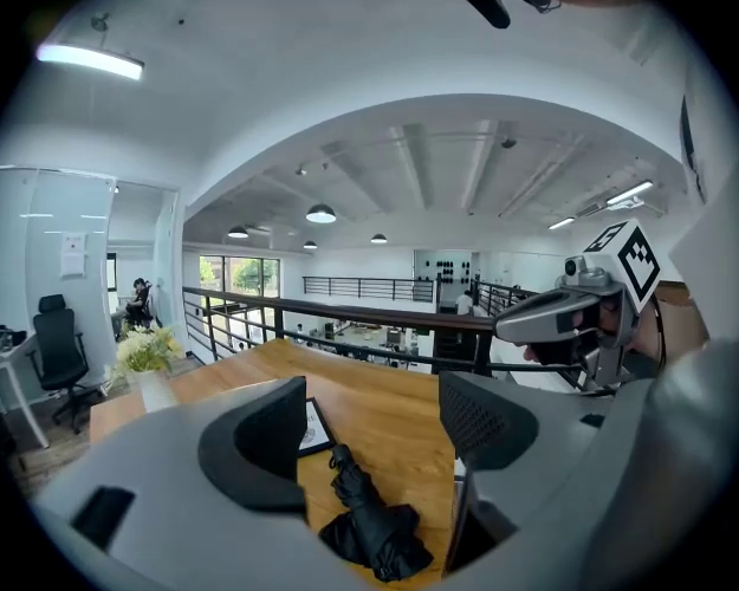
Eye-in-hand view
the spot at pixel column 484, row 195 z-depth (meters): 4.33
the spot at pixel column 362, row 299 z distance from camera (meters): 7.84
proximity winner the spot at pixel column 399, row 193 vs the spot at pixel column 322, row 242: spot at pixel column 399, row 193
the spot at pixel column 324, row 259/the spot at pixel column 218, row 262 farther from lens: spot at pixel column 324, row 259
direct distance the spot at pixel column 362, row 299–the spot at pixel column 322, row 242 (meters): 3.13
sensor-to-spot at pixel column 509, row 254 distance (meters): 6.20
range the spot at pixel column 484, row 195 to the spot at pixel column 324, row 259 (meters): 6.75
